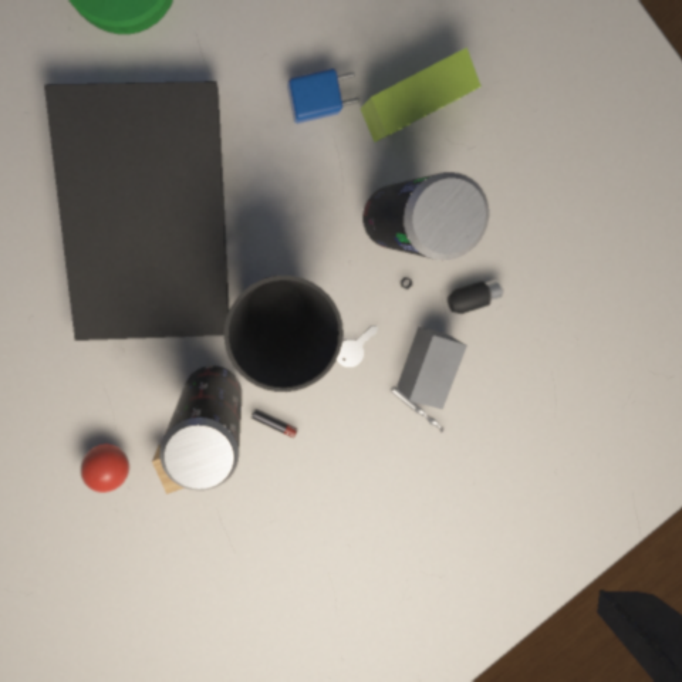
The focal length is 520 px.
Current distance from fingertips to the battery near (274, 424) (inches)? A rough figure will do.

My estimate: 15 in.

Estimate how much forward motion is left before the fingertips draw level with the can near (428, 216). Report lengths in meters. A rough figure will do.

Roughly 0.25 m ahead of the tips.

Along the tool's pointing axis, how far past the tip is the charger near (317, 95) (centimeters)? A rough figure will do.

Around 35 cm forward.

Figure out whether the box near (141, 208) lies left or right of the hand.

Looks like left.

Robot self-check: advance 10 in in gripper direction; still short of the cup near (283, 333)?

Yep.

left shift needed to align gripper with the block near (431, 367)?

Nope.

